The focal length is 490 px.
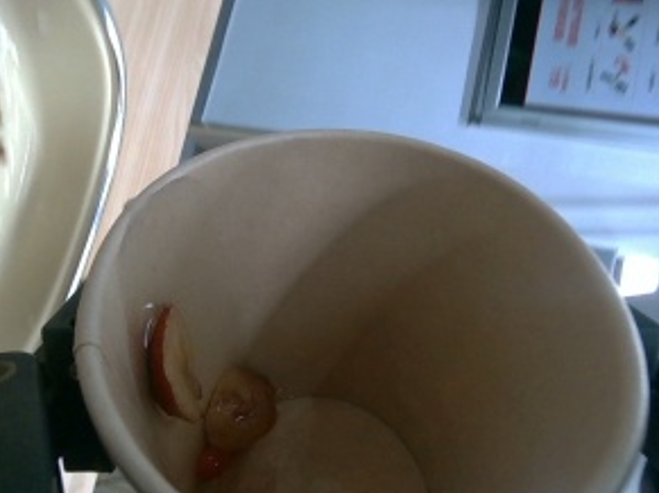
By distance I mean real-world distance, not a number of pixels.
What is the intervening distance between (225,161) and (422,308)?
2.27 inches

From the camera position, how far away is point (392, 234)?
11.1 centimetres

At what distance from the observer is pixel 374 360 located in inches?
5.35

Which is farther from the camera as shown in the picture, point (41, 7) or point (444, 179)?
point (41, 7)

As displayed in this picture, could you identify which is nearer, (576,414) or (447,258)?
(576,414)

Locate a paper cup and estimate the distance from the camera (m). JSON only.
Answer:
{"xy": [372, 329], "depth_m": 0.132}

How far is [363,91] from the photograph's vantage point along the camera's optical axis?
1536 millimetres

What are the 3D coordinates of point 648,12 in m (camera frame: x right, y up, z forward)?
(0.869, 0.643, 1.413)

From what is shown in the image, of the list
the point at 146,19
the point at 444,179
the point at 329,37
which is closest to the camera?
the point at 444,179

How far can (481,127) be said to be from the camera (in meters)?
1.468

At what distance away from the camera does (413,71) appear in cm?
151.7

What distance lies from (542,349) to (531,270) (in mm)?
14

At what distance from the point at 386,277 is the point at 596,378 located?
0.053 m

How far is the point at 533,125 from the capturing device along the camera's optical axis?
1.442 meters

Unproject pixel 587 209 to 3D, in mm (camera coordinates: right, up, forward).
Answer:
(835, 123, 1679)

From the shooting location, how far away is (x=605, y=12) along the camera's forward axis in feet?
4.703

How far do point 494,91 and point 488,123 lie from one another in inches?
3.78

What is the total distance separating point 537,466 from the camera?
0.081 meters
